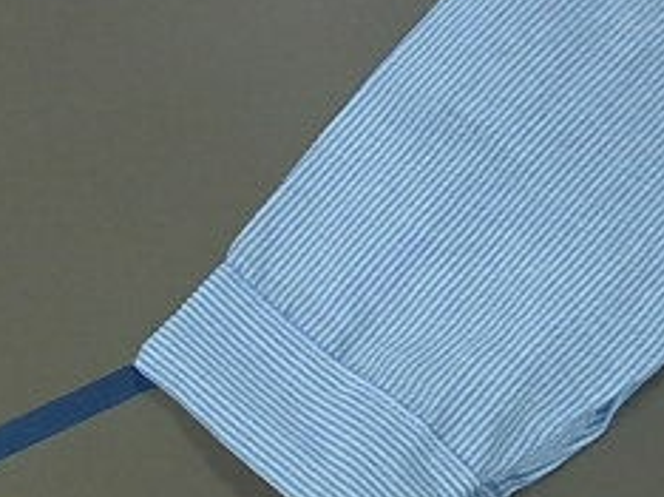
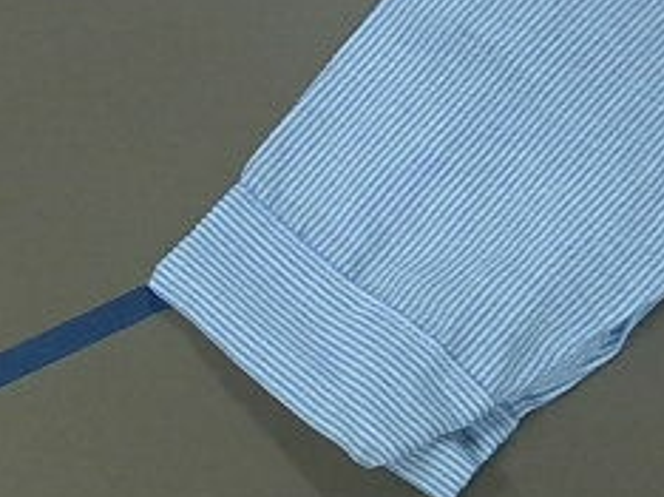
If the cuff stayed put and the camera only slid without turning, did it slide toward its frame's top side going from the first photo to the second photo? no
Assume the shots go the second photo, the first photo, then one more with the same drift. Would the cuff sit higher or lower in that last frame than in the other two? lower
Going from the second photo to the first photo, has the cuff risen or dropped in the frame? dropped
